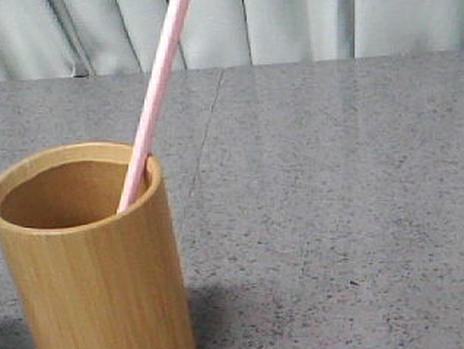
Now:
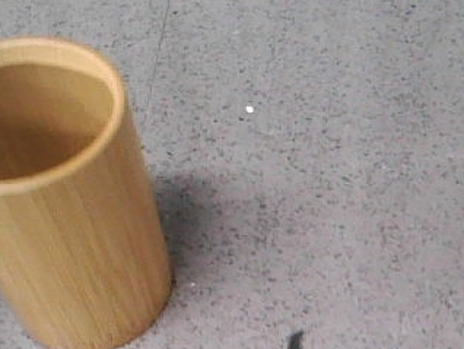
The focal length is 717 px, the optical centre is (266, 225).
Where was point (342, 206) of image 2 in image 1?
[350, 303]
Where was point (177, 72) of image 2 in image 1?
[204, 212]
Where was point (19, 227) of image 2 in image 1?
[72, 273]
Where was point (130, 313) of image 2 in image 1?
out of view
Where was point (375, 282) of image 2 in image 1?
out of view
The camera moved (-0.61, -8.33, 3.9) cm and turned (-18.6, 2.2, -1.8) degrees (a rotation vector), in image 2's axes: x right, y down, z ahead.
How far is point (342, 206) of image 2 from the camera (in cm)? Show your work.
Match in image 1: (350, 303)
Lens distortion: small
Without the rotation = (350, 303) rotated by (18.6, -2.2, 1.8) degrees = (324, 70)
Disparity in y = 70 - 206 = -136 px
Pixels from centre = 70 - 225 = -155 px
Depth = (focal length * move down - pixels from centre * move ahead) / disparity = (717 * (-8.33) - (-155) * 3.9) / (-136) = (-5972.61 - (-604.5)) / (-136) = -5368.11 / (-136) = 39.5 cm
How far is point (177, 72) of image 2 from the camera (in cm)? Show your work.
Match in image 1: (204, 212)
Lens distortion: small
Without the rotation = (204, 212) rotated by (18.6, -2.2, 1.8) degrees = (175, -34)
Disparity in y = -34 - 72 = -106 px
Pixels from centre = -34 - 225 = -259 px
Depth = (focal length * move down - pixels from centre * move ahead) / disparity = (717 * (-8.33) - (-259) * 3.9) / (-106) = (-5972.61 - (-1010.1)) / (-106) = -4962.51 / (-106) = 46.8 cm
